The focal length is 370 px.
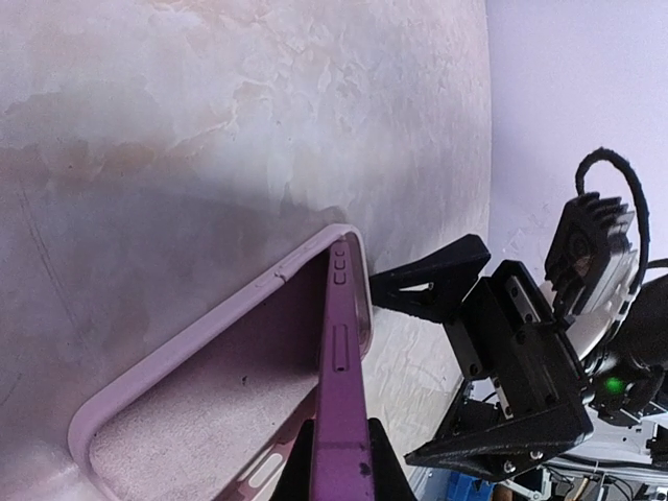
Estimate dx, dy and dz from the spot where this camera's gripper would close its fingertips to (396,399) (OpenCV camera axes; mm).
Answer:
(51, 76, 201)

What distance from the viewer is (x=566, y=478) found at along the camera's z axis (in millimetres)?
653

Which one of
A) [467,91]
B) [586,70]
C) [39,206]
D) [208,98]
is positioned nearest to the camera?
[39,206]

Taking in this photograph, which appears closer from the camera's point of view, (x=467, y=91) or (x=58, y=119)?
(x=58, y=119)

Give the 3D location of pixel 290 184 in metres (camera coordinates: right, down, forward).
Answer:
(-0.018, -0.027, 0.146)

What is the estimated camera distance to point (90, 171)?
0.077m

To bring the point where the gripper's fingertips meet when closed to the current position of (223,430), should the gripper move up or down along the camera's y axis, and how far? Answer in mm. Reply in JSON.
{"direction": "down", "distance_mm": 18}

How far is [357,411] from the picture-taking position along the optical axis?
3.04 inches

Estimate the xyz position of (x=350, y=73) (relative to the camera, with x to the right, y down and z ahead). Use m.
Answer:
(0.008, -0.090, 0.173)

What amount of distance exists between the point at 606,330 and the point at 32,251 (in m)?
0.232

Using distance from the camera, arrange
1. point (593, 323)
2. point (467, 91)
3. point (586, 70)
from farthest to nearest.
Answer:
point (586, 70) > point (467, 91) > point (593, 323)

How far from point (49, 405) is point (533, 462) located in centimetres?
19.8

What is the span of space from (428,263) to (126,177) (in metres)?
0.159

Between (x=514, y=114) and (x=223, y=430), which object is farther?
(x=514, y=114)

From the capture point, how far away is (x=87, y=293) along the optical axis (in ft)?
0.261

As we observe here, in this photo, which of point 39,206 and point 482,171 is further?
point 482,171

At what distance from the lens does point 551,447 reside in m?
0.129

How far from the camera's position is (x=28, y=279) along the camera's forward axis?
2.57 inches

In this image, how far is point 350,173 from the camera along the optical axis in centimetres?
18.4

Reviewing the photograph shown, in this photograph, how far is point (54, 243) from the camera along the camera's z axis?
0.071 meters

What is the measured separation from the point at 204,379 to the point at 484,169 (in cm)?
52.2

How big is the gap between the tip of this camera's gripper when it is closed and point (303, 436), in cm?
1.7

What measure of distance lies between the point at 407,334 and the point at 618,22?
2.261ft

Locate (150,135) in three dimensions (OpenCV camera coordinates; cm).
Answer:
(-5.1, -3.2, 9.0)

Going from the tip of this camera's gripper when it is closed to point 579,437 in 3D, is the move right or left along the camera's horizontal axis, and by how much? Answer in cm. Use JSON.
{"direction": "right", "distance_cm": 11.0}

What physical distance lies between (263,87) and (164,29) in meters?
0.045

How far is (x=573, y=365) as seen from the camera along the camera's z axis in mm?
158
